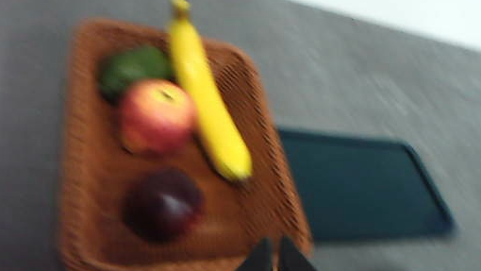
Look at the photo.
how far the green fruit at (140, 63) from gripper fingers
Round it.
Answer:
35 centimeters away.
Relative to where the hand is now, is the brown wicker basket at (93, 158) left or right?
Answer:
From what I can see, left.
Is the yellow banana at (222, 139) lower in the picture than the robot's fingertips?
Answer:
No.
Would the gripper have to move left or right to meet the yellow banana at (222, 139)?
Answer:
Should be left.
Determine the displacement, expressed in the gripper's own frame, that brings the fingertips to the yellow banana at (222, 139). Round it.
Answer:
It's 5 centimeters to the left, 7 centimeters down and 30 centimeters forward in the gripper's frame.
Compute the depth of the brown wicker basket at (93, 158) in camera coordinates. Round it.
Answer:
Depth: 36 centimeters.
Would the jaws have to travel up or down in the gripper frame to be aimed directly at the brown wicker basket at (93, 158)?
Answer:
Shift down.
